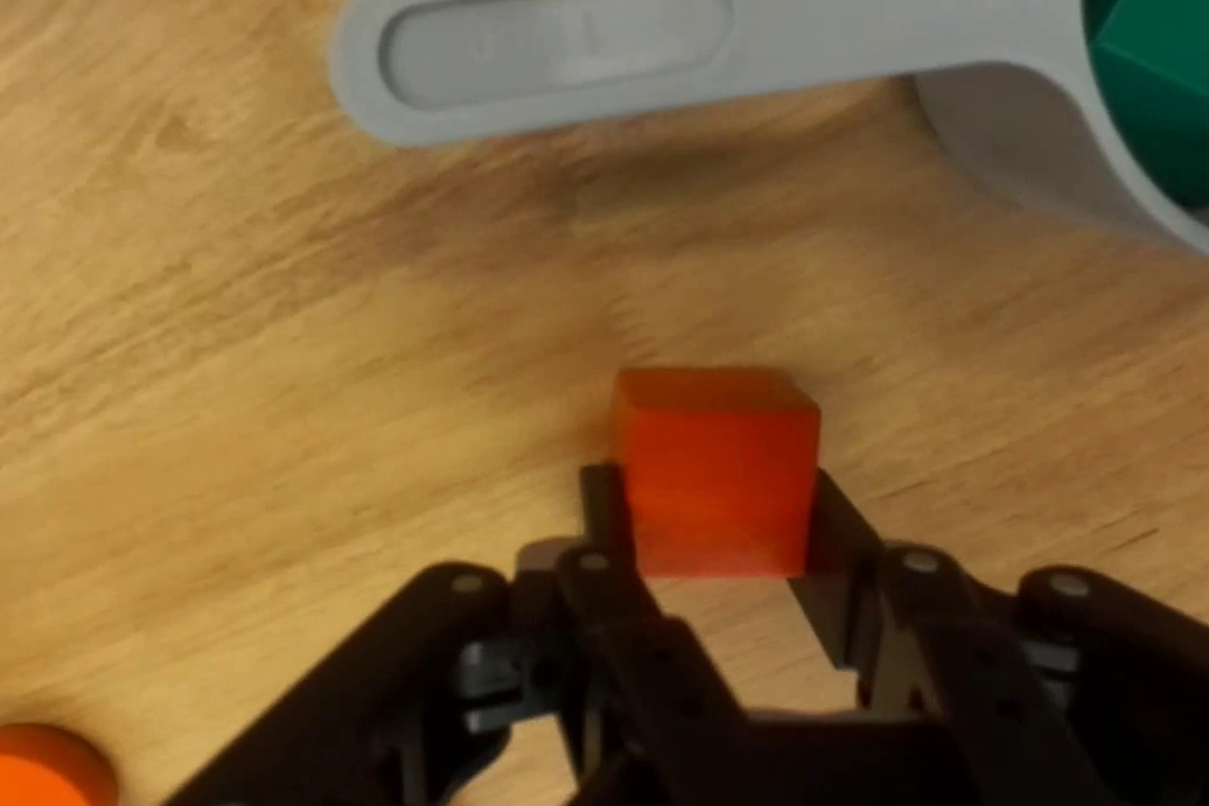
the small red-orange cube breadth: 34 millimeters
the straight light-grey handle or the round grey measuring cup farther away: the round grey measuring cup
